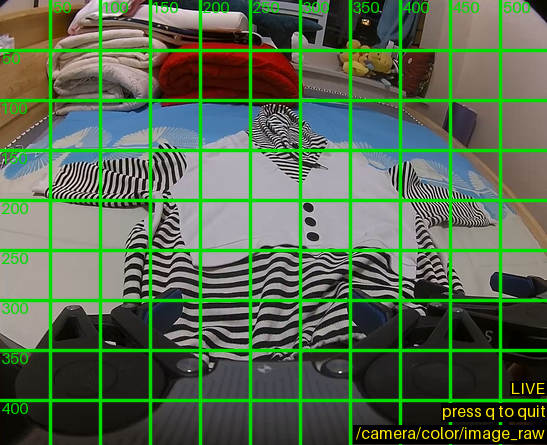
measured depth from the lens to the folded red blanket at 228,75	0.814 m.
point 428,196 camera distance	0.513 m.
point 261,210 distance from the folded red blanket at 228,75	0.656 m.
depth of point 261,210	0.430 m.
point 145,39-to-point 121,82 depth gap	0.115 m.
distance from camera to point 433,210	0.475 m.
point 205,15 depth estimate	0.636 m.
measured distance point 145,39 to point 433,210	0.977 m.
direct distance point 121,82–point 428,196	1.055 m.
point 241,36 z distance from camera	0.718 m.
